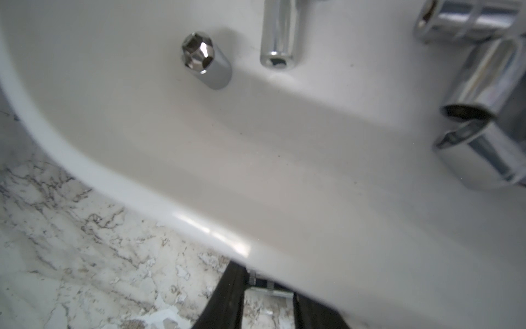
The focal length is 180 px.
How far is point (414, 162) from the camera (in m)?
0.085
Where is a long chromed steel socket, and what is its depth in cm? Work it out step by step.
Pixel: (205, 61)
Edges: (192, 74), (219, 49)
Size in the image = √((219 − 192)² + (74 − 49)²) = 37 px
Physical size ≈ 1.6 cm
Depth = focal length × physical size / size in the image = 180 × 1.6 / 37 = 7.8 cm
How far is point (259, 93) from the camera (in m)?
0.095
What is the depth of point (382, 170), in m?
0.087
